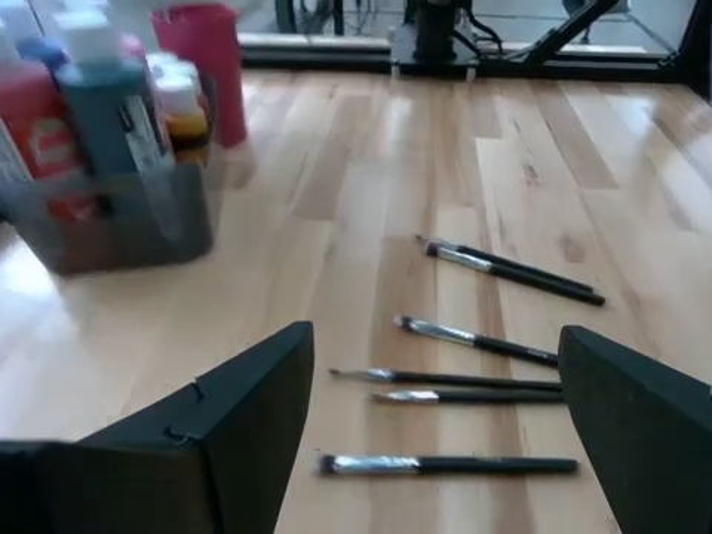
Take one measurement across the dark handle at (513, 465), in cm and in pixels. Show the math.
True size ≈ 8.0 cm
Edges: (420, 465), (577, 465)
Size in pixels = 577 - 420 = 157 px
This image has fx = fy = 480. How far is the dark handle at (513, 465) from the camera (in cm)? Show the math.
Depth = focal length × true size / size in pixels = 480 × 8.0 / 157 = 24.5 cm
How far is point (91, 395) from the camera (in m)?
0.276
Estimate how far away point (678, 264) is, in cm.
37.6
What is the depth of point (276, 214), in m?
0.423
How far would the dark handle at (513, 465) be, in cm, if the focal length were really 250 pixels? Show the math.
Depth = focal length × true size / size in pixels = 250 × 8.0 / 157 = 12.7 cm
